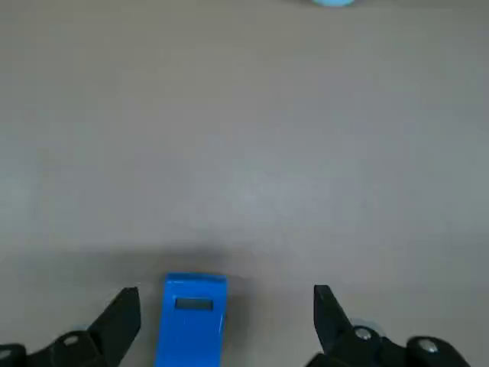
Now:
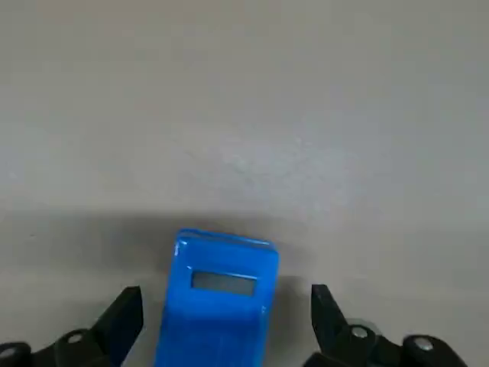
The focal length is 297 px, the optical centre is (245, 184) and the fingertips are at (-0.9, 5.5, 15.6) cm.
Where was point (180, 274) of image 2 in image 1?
[169, 301]
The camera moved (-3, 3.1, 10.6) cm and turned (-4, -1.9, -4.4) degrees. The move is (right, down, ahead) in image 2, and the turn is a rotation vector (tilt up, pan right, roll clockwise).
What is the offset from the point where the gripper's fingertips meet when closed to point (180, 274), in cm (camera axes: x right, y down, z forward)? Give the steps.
Match in image 1: (169, 301)
Lens distortion: small
Corrected for the turn = (169, 301) rotated by (4, 1.9, 4.4) degrees = (173, 271)
Parallax in x = 173 − 180 = -7 px, too small to triangulate
Depth by eye ≈ 14.2 cm
Right of the camera = (x − centre x) × depth / focal length = (180 − 245) × 14.2 / 297 = -3.1 cm
Down from the camera = (y − centre y) × depth / focal length = (274 − 184) × 14.2 / 297 = 4.3 cm
Offset = (right, down, depth) − fingertips = (-3.1, 4.3, 14.2) − (-0.9, 5.5, 15.6) = (-2.2, -1.2, -1.4) cm
Would the fingertips close on that exact spot? maybe
